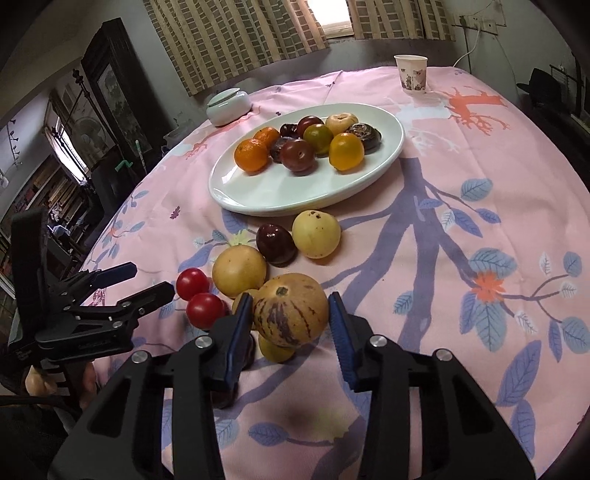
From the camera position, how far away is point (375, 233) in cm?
17.8

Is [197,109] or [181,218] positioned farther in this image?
[197,109]

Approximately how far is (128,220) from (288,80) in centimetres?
111.6

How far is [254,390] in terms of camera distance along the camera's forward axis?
0.418 feet

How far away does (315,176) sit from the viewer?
25.0cm

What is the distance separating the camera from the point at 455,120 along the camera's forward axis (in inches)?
9.38

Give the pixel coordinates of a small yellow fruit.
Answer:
(275, 351)

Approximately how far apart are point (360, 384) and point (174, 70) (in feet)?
5.84

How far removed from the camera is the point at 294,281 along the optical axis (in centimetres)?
11.7

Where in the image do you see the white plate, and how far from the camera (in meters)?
(258,196), 0.261 meters

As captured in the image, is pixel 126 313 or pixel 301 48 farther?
pixel 301 48

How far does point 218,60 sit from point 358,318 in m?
1.46

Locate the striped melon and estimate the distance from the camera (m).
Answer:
(291, 314), 0.105 m

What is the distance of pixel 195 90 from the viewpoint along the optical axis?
1125mm

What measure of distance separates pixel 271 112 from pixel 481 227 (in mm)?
481

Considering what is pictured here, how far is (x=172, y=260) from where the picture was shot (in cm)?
25.0

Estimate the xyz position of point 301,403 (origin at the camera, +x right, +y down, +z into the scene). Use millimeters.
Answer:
(5, 100, 115)

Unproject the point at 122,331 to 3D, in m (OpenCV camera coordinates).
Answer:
(-0.103, 0.054, 0.101)

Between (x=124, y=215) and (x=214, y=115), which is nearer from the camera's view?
(x=124, y=215)

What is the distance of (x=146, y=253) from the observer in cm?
28.5
